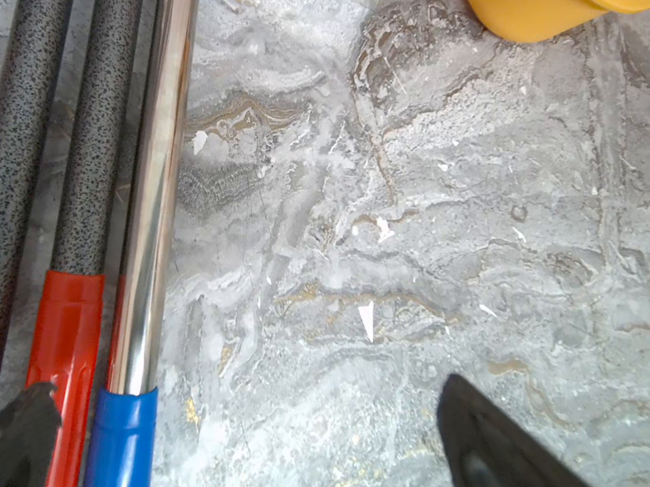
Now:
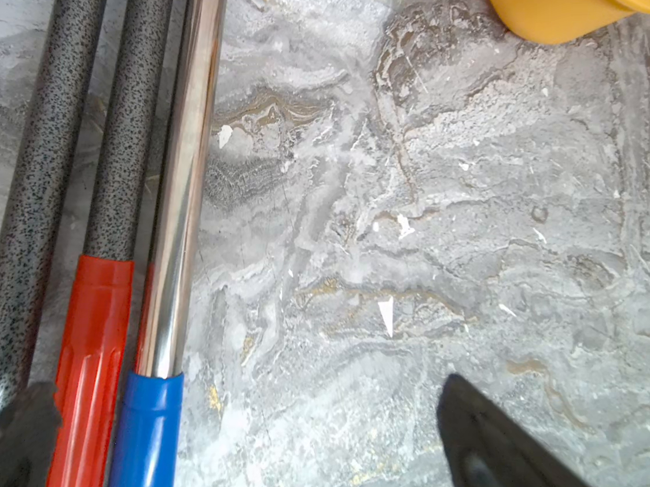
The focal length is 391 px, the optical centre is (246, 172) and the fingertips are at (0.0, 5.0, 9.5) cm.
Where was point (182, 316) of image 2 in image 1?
[155, 329]
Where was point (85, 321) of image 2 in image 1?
[53, 339]
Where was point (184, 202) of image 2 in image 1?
[155, 212]
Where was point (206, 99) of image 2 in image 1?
[177, 104]
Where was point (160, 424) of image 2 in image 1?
[132, 442]
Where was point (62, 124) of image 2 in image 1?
[25, 135]
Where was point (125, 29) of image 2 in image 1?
[91, 34]
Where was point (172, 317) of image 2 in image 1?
[145, 330]
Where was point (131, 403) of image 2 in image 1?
[103, 422]
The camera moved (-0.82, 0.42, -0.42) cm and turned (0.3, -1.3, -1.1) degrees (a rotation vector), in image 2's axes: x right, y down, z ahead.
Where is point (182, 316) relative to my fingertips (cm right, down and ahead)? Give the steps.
In image 1: (155, 329)
Lens distortion: small
With the camera's turn undone = (155, 329) rotated by (-0.3, 1.3, 1.1) degrees = (161, 329)
Shift in x = 161 - 182 = -21 px
Pixels from centre = 161 - 246 = -85 px
Depth = (focal length * move right - pixels from centre * move ahead) / shift = (391 * (-0.82) - (-85) * (-0.42)) / (-21) = (-320.62 - 35.7) / (-21) = -356.32 / (-21) = 17.0 cm
Right of the camera ≈ -2.8 cm
Down from the camera ≈ 5.9 cm
Offset = (right, down, depth) - fingertips = (-2.8, 5.9, 17.0) - (0.0, 5.0, 9.5) = (-2.8, 0.9, 7.5) cm
Between the fingers? no
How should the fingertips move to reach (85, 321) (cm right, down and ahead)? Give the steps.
In image 1: (53, 339)
Lens distortion: small
With the camera's turn undone = (53, 339) rotated by (-0.3, 1.3, 1.1) degrees = (60, 336)
Shift in x = 60 - 85 = -25 px
Pixels from centre = 60 - 246 = -186 px
Depth = (focal length * move right - pixels from centre * move ahead) / shift = (391 * (-0.82) - (-186) * (-0.42)) / (-25) = (-320.62 - 78.12) / (-25) = -398.74 / (-25) = 15.9 cm
Right of the camera ≈ -6.6 cm
Down from the camera ≈ 5.7 cm
Offset = (right, down, depth) - fingertips = (-6.6, 5.7, 15.9) - (0.0, 5.0, 9.5) = (-6.6, 0.7, 6.4) cm
Between the fingers? no
